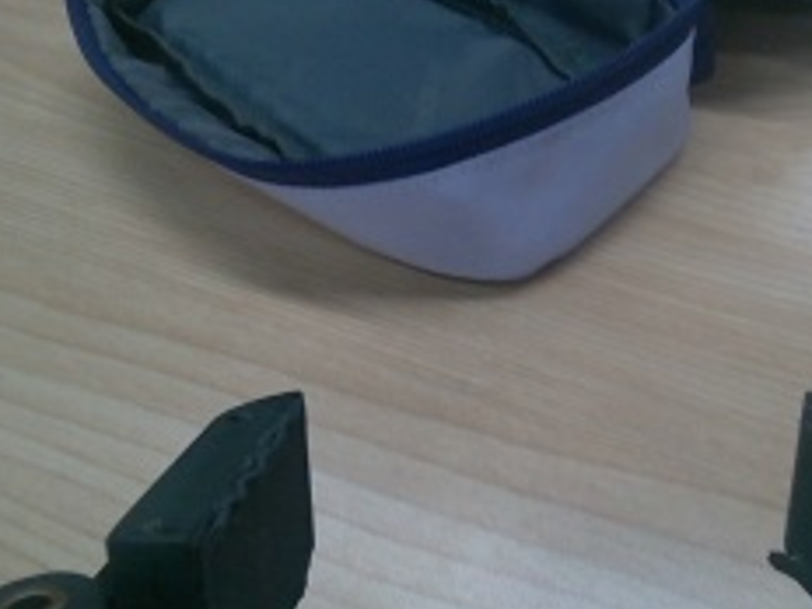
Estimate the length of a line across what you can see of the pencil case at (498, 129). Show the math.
True span ≈ 14.2 cm
Edges: (159, 129), (687, 129)
Apparent span = 687 − 159 = 528 px
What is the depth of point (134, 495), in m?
0.174
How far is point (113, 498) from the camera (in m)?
0.175
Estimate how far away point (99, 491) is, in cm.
17.6
